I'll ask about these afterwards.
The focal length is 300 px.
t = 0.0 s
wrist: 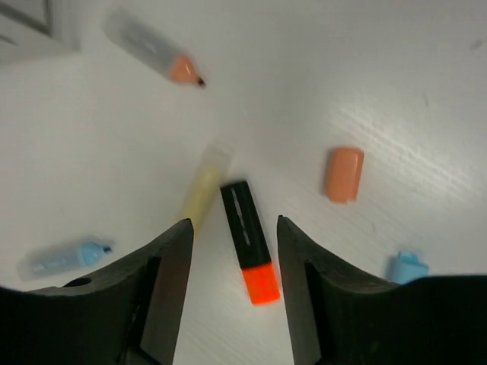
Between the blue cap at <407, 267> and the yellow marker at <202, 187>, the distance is 17.4 centimeters.
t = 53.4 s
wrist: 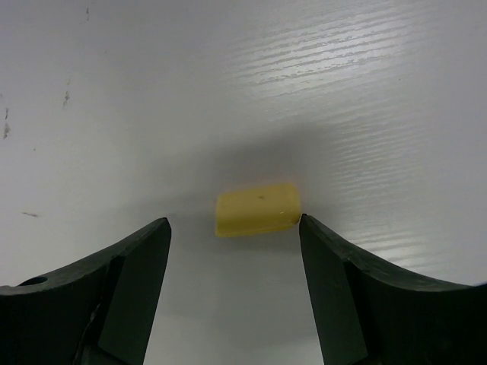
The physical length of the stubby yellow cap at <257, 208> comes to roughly 4.3 centimeters.
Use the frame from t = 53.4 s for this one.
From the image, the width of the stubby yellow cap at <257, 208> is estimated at 2.4 centimeters.
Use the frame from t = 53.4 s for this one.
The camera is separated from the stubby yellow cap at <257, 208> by 15.3 centimeters.
